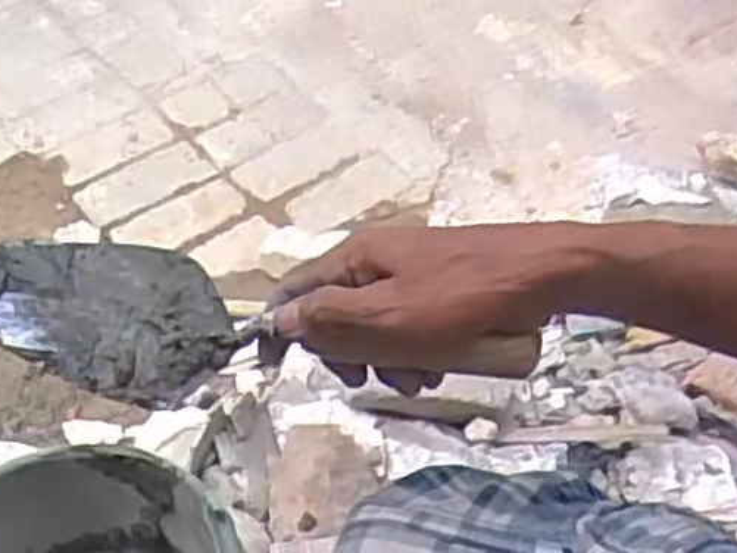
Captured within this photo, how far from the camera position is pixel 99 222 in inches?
54.45

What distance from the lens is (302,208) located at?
4.620ft

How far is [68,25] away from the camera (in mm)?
1693

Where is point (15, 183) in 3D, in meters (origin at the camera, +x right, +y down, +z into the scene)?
(-0.502, -0.133, 1.443)

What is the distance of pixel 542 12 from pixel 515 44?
0.300ft

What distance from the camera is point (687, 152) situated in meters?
1.462

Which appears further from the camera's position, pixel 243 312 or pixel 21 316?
pixel 243 312

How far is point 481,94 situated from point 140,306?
1.089 m

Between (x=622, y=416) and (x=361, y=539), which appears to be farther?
(x=622, y=416)

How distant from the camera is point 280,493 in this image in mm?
963

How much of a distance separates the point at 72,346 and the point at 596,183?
3.353 feet

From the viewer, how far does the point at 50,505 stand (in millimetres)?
777

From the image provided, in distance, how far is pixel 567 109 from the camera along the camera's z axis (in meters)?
1.530

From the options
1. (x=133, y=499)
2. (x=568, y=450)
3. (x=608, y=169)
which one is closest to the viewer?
(x=133, y=499)

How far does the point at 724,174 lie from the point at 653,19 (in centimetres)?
34.0

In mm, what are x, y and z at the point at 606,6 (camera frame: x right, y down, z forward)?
(377, -427, 1641)

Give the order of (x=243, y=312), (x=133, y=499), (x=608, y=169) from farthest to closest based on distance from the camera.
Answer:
(x=608, y=169) → (x=243, y=312) → (x=133, y=499)

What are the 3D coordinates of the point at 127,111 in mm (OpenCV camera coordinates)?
(-365, -251, 1543)

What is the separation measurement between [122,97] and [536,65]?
0.639 metres

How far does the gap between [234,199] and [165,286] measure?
0.881m

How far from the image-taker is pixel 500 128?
4.944 ft

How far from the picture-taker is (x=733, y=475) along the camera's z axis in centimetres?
97.0

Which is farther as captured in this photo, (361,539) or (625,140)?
(625,140)
